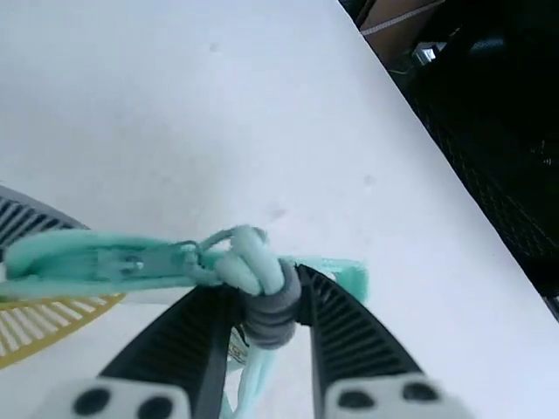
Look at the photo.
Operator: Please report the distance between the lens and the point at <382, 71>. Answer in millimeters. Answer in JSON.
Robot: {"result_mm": 495}
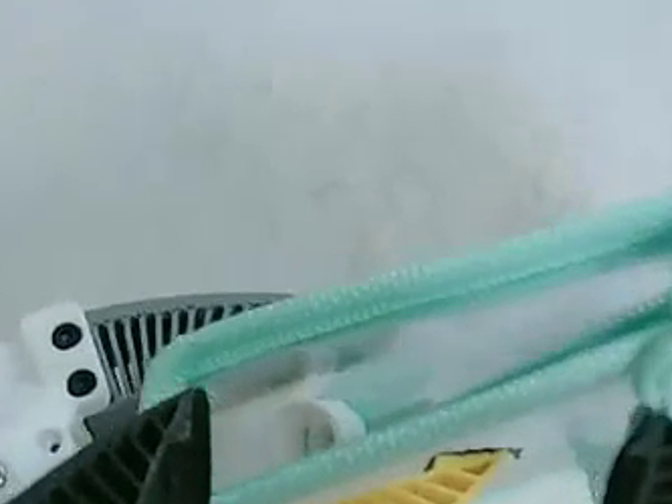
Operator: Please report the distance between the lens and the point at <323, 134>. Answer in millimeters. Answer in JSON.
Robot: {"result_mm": 383}
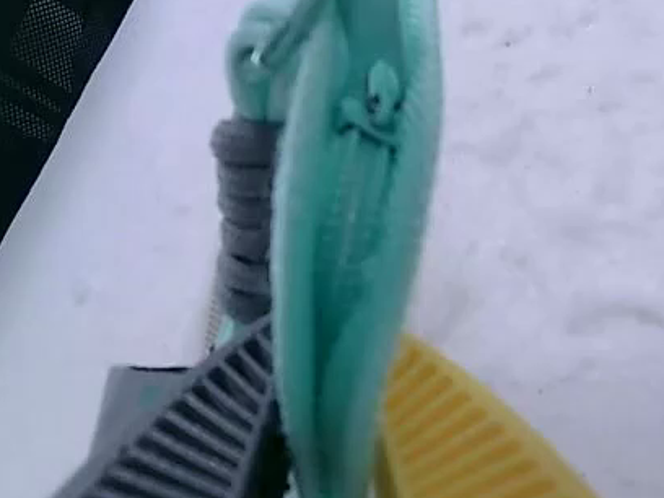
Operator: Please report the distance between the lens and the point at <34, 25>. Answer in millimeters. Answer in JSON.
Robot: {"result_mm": 572}
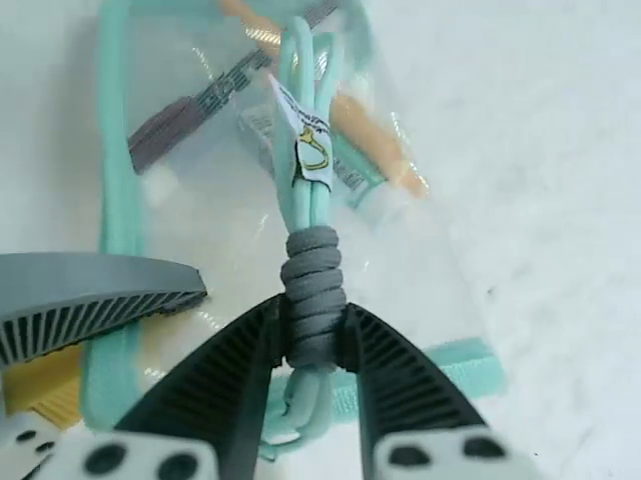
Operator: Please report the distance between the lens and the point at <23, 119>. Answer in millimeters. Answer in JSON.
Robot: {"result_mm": 251}
